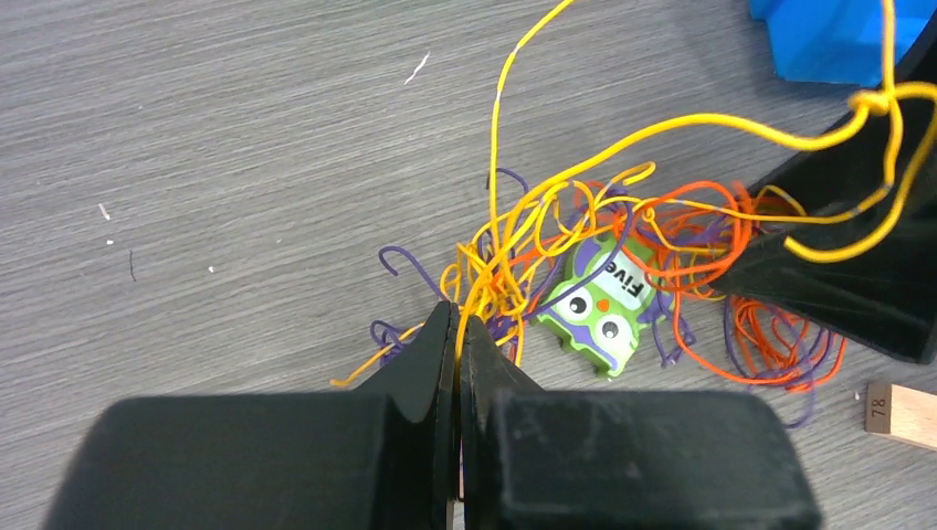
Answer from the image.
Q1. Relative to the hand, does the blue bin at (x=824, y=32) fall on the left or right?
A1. Right

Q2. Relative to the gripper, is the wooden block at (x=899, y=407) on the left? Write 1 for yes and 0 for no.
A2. 0

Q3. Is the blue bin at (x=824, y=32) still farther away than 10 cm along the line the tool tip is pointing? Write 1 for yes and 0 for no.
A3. 1

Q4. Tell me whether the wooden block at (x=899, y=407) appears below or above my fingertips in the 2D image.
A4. Below

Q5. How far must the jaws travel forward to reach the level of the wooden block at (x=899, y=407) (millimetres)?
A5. 10 mm

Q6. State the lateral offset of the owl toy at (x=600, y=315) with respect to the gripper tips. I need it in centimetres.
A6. 6.6 cm right

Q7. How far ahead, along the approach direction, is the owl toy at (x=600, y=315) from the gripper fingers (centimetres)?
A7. 4.6 cm

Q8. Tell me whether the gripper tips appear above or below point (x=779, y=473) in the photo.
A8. Above

